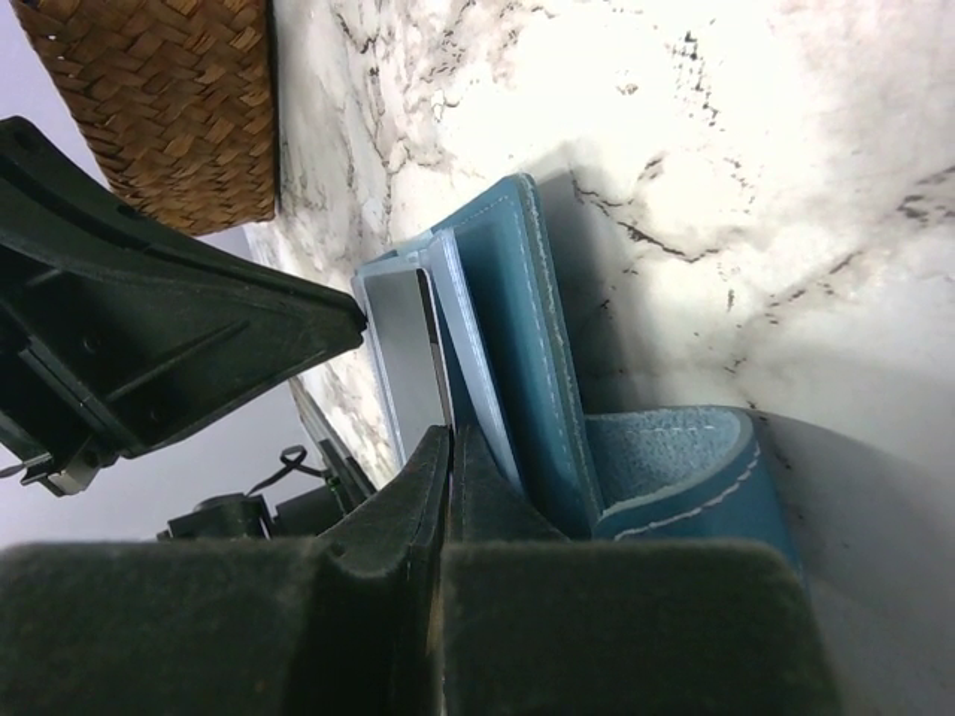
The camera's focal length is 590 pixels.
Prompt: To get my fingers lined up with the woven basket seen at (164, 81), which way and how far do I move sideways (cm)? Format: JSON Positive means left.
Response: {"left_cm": 11.8}

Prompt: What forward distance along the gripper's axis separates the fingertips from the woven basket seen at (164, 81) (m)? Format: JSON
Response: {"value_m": 0.153}

